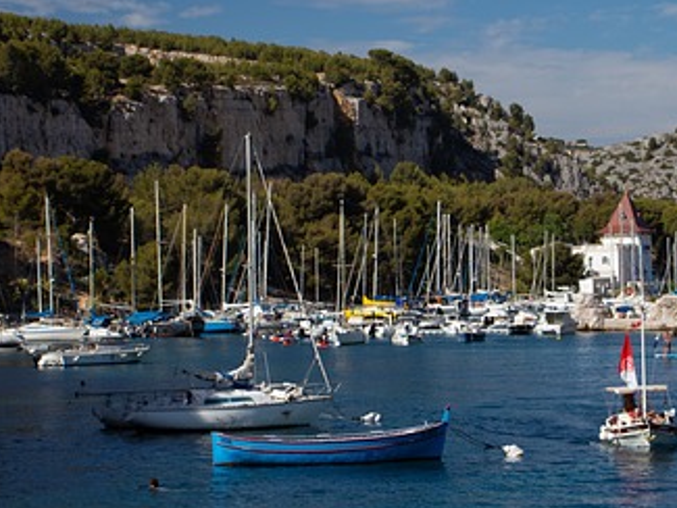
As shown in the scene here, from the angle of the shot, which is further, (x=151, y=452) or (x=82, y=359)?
(x=82, y=359)

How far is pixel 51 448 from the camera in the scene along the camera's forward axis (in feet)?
110

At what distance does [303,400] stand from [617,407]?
470 inches

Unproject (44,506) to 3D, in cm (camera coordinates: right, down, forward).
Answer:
(-565, 487, 2499)

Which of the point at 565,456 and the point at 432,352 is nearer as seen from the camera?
the point at 565,456

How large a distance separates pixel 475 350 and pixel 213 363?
62.8 ft

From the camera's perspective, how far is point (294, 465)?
97.8 ft

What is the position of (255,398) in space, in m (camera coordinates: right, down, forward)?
(-2.29, 3.99, 35.64)

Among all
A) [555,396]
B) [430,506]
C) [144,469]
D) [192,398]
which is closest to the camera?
[430,506]

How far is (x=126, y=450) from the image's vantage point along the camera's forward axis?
33176mm

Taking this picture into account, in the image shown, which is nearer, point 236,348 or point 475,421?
point 475,421

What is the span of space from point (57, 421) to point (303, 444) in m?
12.6

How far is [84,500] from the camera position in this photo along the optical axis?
25.7m

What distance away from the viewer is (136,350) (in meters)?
64.8

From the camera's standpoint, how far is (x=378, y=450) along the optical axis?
29601mm

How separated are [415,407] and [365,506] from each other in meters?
17.8

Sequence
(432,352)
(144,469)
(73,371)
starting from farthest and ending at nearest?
(432,352)
(73,371)
(144,469)

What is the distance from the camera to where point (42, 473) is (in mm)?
29171

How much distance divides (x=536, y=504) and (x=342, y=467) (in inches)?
244

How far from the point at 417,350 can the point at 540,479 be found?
159 ft

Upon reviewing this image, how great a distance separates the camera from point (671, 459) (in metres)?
30.4

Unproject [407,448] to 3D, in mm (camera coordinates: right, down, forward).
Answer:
(1585, 4490, 29758)

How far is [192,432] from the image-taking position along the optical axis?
3624 cm
